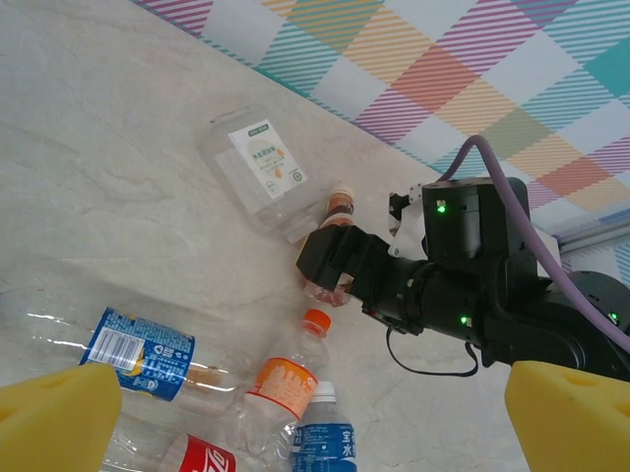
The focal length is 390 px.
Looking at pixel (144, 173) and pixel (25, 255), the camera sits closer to pixel (25, 255).
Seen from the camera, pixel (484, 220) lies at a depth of 0.260 metres.
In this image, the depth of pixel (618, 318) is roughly 0.225 metres.
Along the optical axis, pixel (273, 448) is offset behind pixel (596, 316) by 0.155 metres.
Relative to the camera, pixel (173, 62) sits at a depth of 0.479 metres.
